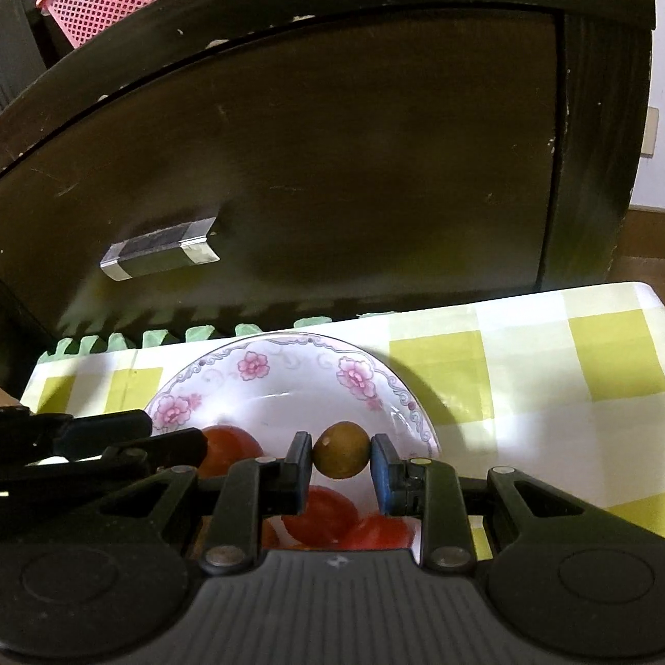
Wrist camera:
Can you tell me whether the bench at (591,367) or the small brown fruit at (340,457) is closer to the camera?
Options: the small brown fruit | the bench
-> the small brown fruit
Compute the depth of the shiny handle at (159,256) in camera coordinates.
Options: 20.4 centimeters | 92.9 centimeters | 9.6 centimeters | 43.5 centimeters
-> 20.4 centimeters
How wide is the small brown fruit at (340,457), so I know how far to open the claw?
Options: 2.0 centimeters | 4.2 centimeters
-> 2.0 centimeters
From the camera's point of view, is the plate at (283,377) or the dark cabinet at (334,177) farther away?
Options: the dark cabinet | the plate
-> the plate
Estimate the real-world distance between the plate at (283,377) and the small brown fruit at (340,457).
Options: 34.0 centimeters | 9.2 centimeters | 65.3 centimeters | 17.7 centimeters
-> 9.2 centimeters
